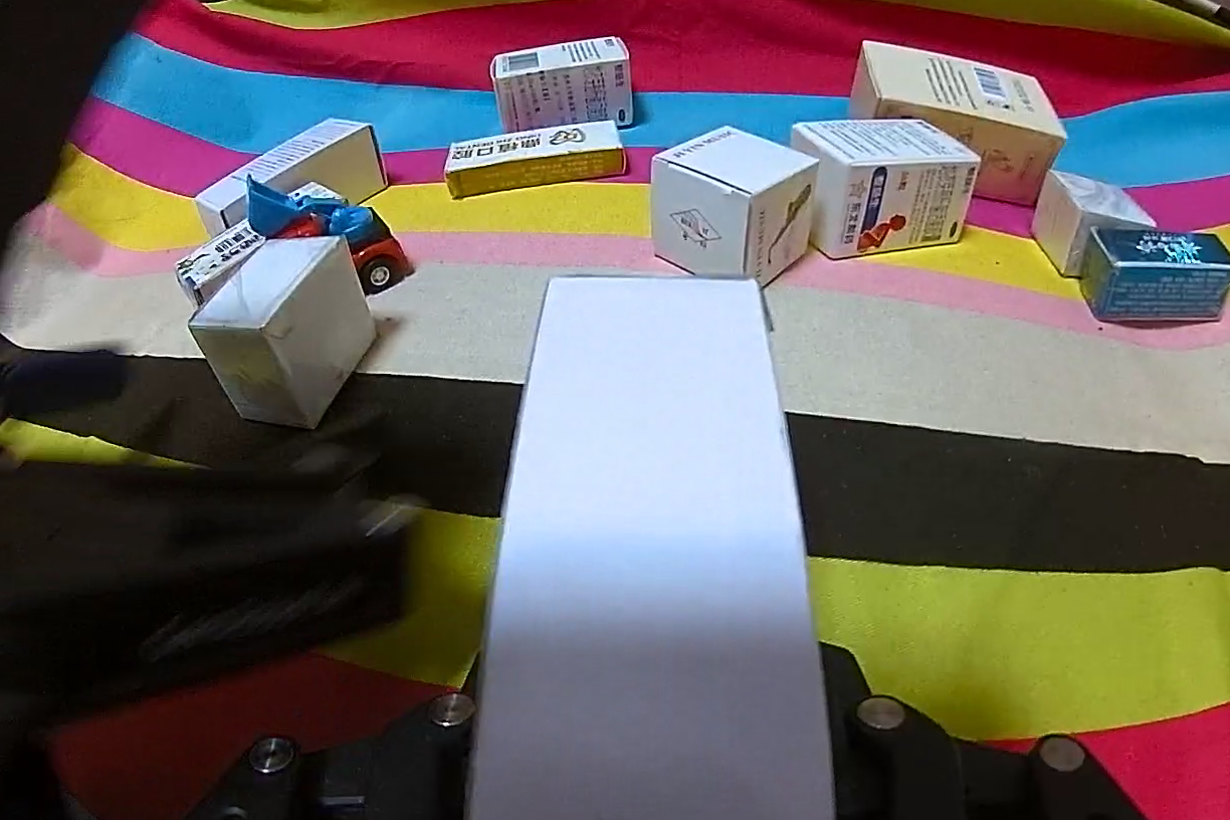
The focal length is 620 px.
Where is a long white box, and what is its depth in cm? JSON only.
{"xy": [652, 729], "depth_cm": 6.3}
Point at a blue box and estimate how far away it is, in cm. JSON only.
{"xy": [1144, 274], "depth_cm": 18.0}
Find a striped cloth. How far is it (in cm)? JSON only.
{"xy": [1183, 547], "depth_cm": 13.2}
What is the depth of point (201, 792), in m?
0.093
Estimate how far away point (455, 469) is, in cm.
15.4
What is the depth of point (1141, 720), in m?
0.103
